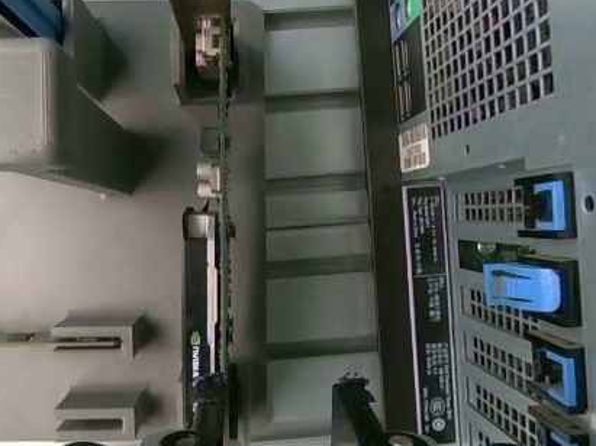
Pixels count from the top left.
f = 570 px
<question>Please determine whether the point at 21,13 is closer to the camera than the point at 267,439. Return a boolean.</question>
<answer>true</answer>
<question>Please determine whether the point at 26,417 is closer to the camera than the point at 515,210. Return a boolean.</question>
<answer>false</answer>
<question>Please determine whether the point at 42,119 is closer to the camera than the point at 145,380. Return a boolean.</question>
<answer>true</answer>
<question>What depth does the camera see the point at 466,135 at? Report lengths in centimeters.</question>
<answer>around 19.2 cm</answer>
<question>Using depth, how far is the point at 515,210 from the point at 26,417? Report lengths in centimeters.</question>
<answer>around 23.1 cm</answer>
<question>Please compute the straight-line distance between the point at 145,380 and the point at 267,439. Report lengths in centimeters.</question>
<answer>around 6.6 cm</answer>
<question>Now find how far the point at 42,119 is from the point at 466,135. Report lengths in centimeters.</question>
<answer>around 13.1 cm</answer>
